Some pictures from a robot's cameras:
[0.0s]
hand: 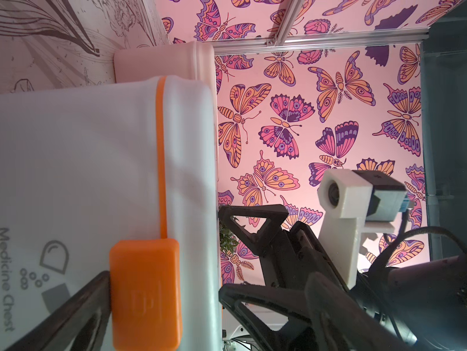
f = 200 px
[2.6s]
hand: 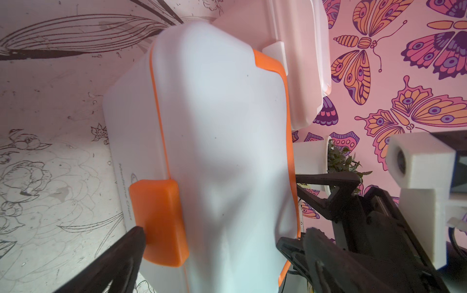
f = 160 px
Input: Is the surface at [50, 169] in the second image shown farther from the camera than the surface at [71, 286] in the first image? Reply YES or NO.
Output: YES
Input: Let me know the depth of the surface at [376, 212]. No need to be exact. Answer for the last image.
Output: 16 centimetres
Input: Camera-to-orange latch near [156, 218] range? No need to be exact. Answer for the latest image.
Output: 9 centimetres
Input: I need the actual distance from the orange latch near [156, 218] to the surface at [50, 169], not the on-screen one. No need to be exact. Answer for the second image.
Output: 13 centimetres
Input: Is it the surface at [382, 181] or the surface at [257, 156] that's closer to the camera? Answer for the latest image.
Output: The surface at [257, 156]
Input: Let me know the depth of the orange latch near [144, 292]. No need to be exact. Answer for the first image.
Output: 8 centimetres
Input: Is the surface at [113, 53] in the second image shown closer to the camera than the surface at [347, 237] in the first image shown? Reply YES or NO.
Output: NO
